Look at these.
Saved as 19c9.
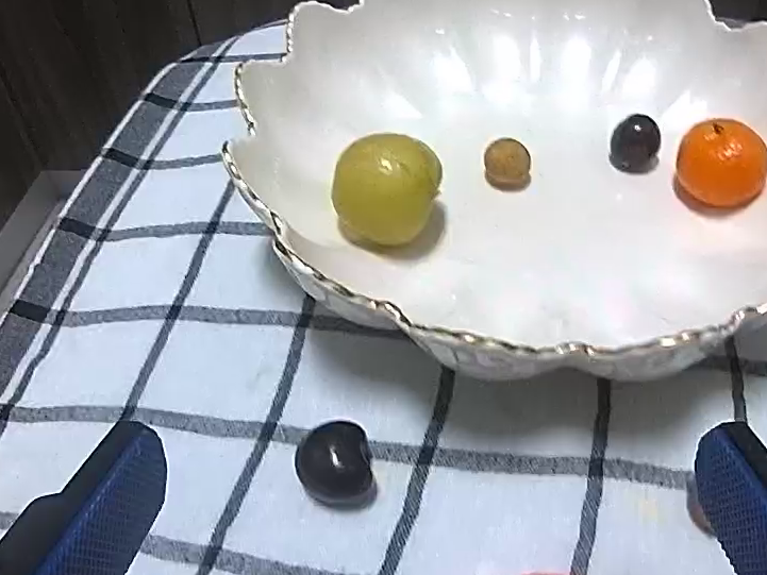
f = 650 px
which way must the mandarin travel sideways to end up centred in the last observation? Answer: left
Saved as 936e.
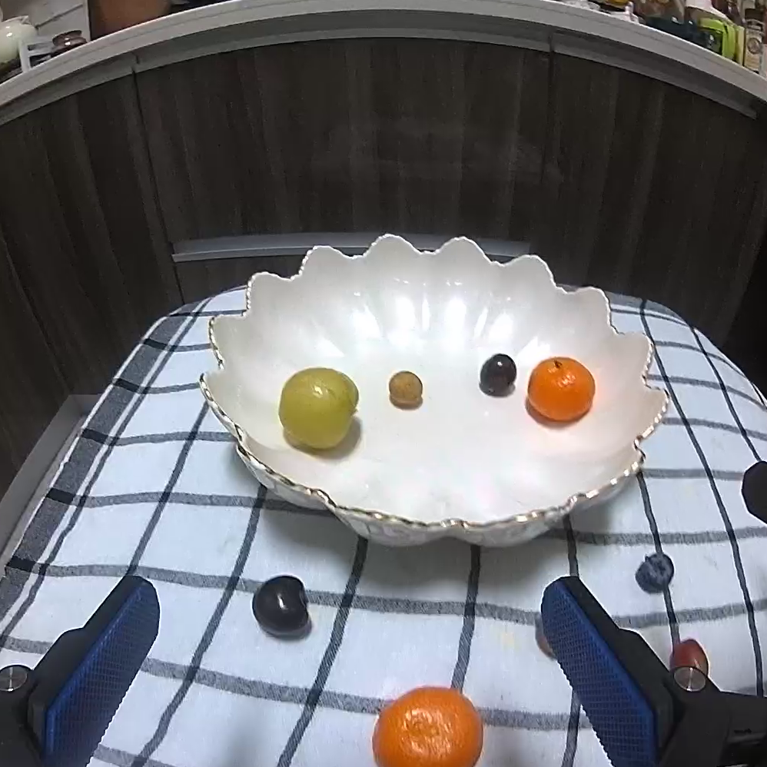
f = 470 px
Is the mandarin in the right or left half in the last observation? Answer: right
